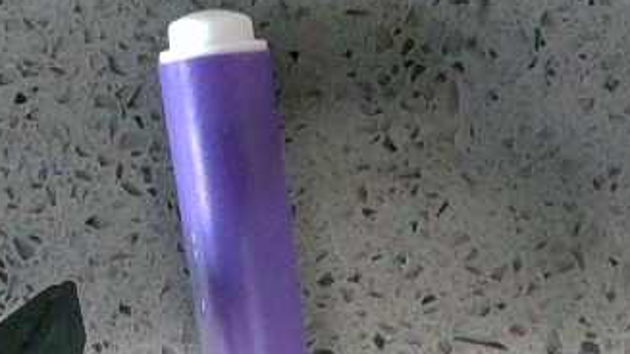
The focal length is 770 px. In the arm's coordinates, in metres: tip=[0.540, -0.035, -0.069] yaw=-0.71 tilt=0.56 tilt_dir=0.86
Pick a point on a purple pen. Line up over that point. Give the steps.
Purple pen: at (220, 97)
Spot straight below the gripper: (372, 299)
Gap right in the image ≈ -0.022 m
Gap up in the image ≈ 0.029 m
Image right, in the arm's axes = (cos(yaw), sin(yaw)) = (cos(-0.71), sin(-0.71)) = (0.758, -0.652)
Image up, in the arm's axes = (-sin(yaw), cos(yaw)) = (0.652, 0.758)
Move = gap right × image right + gap up × image up = -0.022 × (0.758, -0.652) + 0.029 × (0.652, 0.758) = (0.002, 0.036) m
Target = tip + move = (0.540, -0.035) + (0.002, 0.036) = (0.542, 0.001) m
Distance to move = √(0.002² + 0.036²) = 0.036 m
Lined up to begin with (within 0.02 m)? 0.036 ≥ 0.02, so no
